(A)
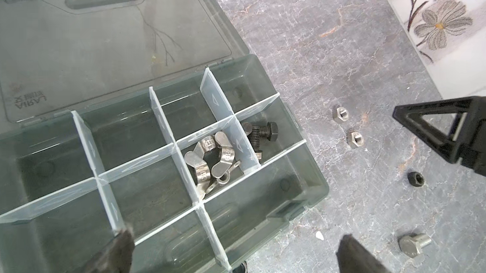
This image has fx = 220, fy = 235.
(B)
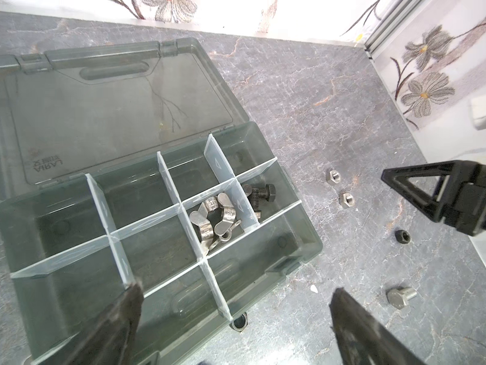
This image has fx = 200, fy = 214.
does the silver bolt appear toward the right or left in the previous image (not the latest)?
right
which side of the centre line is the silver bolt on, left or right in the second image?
right
